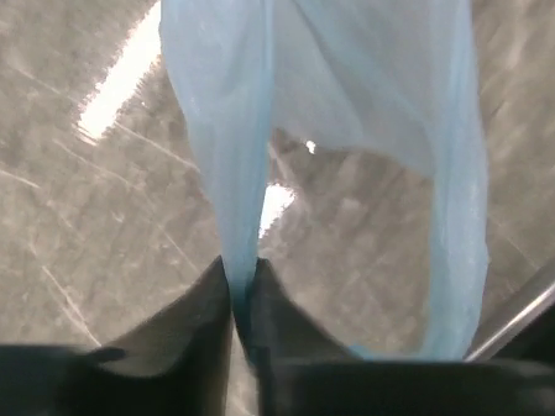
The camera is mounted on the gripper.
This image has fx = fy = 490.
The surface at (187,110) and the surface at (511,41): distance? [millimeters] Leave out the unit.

145

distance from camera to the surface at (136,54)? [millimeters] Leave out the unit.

207

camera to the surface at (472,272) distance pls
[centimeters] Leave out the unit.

25.4

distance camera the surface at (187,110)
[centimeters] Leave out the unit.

21.3

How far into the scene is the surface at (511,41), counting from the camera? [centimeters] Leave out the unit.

21.4

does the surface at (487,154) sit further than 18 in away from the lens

nope

